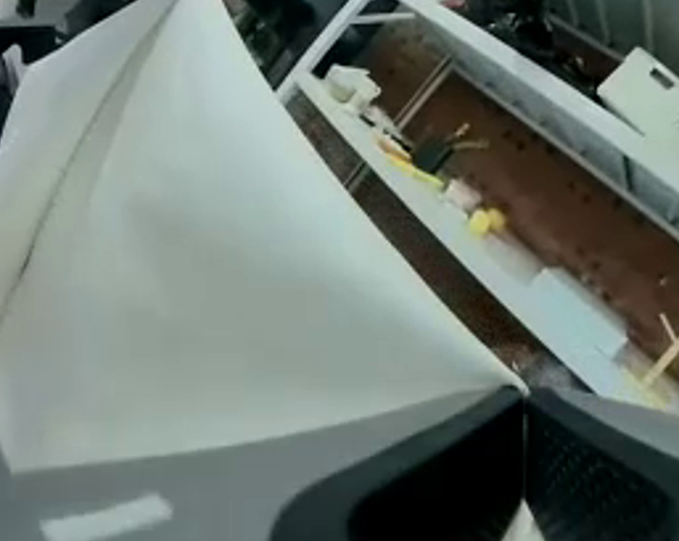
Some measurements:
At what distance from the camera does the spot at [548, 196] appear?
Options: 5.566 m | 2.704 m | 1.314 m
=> 1.314 m
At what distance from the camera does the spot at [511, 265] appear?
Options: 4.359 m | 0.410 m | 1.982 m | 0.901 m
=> 0.901 m
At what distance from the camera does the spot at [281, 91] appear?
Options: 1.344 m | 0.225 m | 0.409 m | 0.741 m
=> 1.344 m
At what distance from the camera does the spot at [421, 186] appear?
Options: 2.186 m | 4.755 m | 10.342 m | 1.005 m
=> 1.005 m
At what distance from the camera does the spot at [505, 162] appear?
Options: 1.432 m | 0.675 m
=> 1.432 m
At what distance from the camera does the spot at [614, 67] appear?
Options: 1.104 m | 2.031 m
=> 1.104 m
